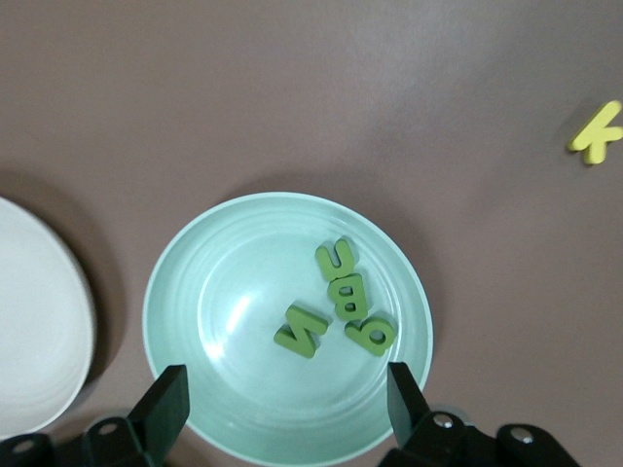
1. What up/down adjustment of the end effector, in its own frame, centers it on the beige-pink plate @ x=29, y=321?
The gripper should go 1.0 inches down.
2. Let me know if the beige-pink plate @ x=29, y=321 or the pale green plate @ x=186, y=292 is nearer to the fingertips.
That would be the pale green plate.
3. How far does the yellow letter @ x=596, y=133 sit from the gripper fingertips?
Around 9.1 inches to the yellow letter @ x=596, y=133.
